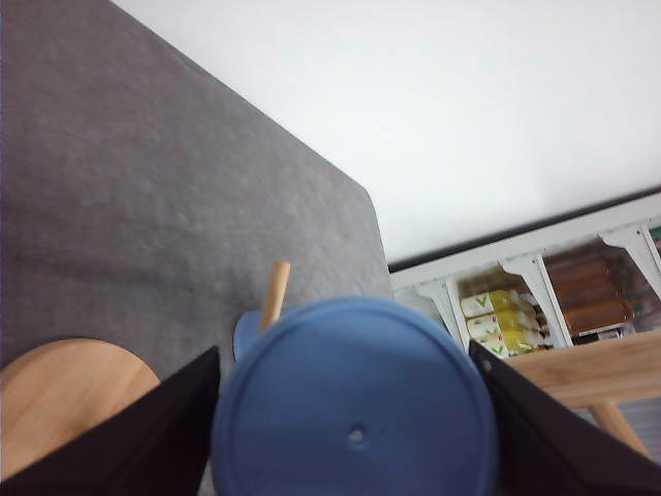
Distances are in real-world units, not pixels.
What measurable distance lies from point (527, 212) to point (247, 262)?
1099 mm

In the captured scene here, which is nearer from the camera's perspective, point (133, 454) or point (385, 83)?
point (133, 454)

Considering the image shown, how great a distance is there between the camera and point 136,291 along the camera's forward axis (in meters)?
0.392

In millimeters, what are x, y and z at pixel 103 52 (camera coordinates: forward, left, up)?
(439, 223, 182)

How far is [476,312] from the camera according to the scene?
1864 millimetres

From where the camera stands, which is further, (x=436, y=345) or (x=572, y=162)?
(x=572, y=162)

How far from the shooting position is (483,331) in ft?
6.035

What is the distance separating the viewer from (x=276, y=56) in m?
0.591

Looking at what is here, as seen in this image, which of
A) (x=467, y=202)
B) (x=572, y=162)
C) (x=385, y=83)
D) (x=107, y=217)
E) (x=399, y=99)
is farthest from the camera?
(x=467, y=202)

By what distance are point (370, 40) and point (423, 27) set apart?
7.0 centimetres

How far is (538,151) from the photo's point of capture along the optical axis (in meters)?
1.021

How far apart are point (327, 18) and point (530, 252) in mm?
1298

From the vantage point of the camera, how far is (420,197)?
1135 millimetres

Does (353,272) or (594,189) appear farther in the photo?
(594,189)

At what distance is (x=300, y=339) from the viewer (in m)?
0.095

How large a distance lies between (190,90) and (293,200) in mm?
213

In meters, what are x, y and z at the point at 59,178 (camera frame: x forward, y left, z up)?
(0.359, 0.216, 0.052)

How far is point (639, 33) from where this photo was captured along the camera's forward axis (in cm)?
70.3

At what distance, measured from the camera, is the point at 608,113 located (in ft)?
3.026

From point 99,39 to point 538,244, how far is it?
57.09 inches

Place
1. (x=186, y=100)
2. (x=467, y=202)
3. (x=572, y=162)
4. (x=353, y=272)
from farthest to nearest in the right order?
(x=467, y=202) > (x=572, y=162) > (x=353, y=272) > (x=186, y=100)

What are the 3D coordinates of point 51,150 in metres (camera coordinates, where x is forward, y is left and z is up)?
(0.359, 0.223, 0.074)

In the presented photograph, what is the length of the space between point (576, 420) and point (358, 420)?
4.1 cm
